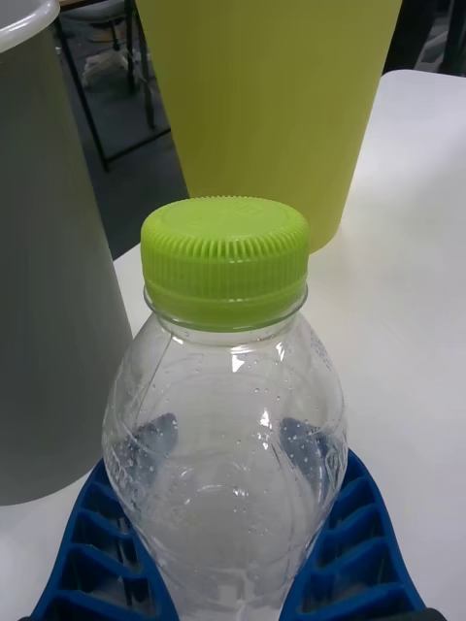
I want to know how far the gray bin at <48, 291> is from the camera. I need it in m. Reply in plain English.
The camera sees the gray bin at <48, 291> at a depth of 0.157 m.
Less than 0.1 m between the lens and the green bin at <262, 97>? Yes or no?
No.
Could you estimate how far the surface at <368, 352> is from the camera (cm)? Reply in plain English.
From the lens, the surface at <368, 352> is about 30.1 cm away.
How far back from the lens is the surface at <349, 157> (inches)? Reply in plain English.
The distance between the lens and the surface at <349, 157> is 12.5 in.
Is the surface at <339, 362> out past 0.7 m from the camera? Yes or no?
No.
